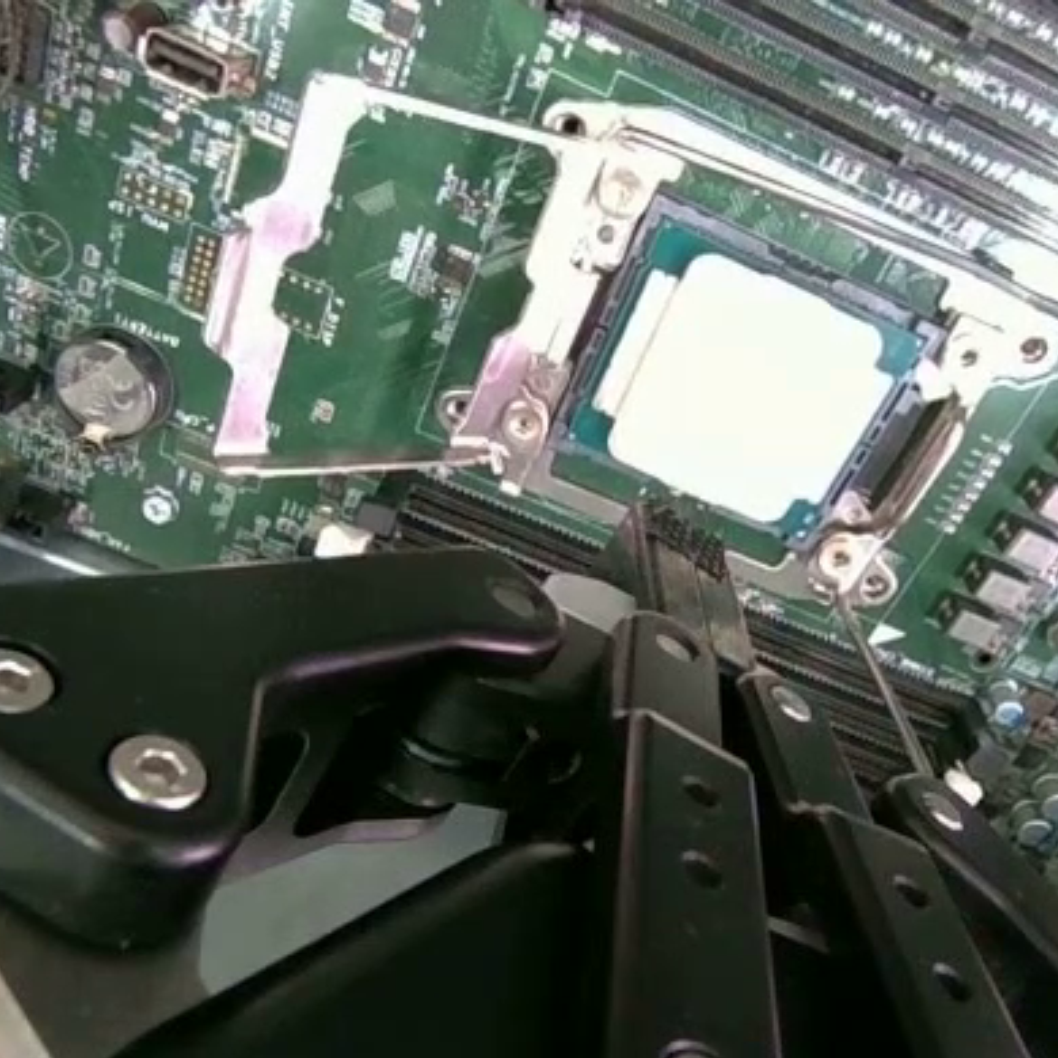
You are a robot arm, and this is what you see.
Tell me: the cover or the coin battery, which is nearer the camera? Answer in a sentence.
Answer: It looks like the cover is nearer.
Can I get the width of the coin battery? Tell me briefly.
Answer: 23 mm
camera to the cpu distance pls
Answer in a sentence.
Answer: I'd say 197 mm.
